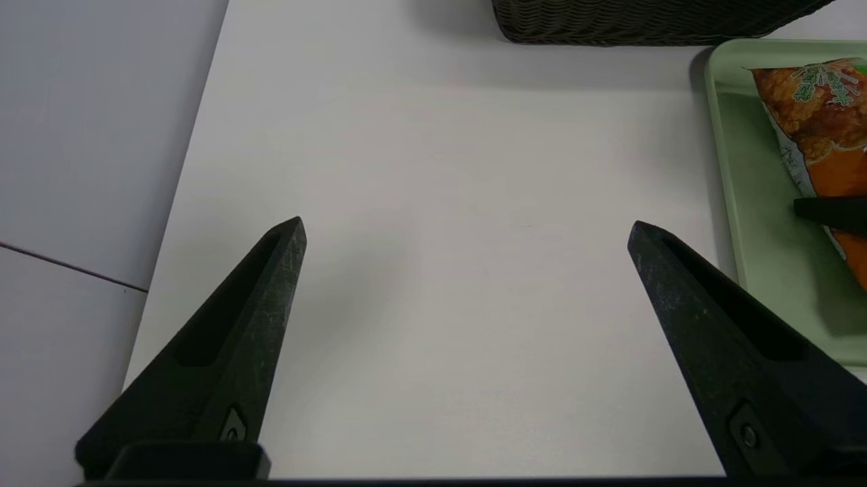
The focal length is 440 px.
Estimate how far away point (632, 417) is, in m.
0.282
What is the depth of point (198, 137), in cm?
36.6
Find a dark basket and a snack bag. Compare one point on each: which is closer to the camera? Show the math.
Dark basket: pixel (591, 22), depth ~ 34.8 cm
Snack bag: pixel (814, 97), depth ~ 30.4 cm
Depths: 30.4 < 34.8
Closer: snack bag
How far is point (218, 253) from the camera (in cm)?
33.1
